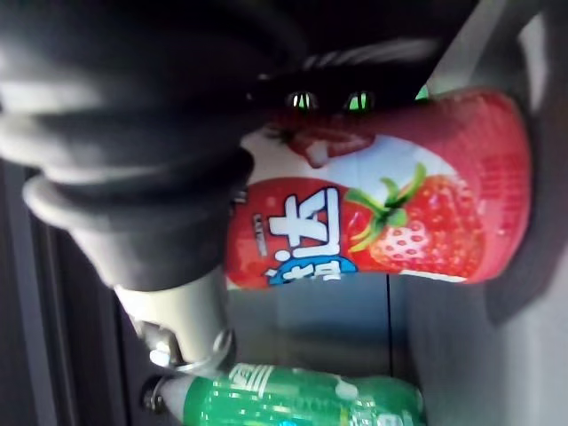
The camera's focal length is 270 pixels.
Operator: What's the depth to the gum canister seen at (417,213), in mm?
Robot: Estimated at 75 mm.
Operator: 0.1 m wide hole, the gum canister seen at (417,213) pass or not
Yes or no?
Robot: yes
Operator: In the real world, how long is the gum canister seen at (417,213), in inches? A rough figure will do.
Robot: Best guess, 3 in.
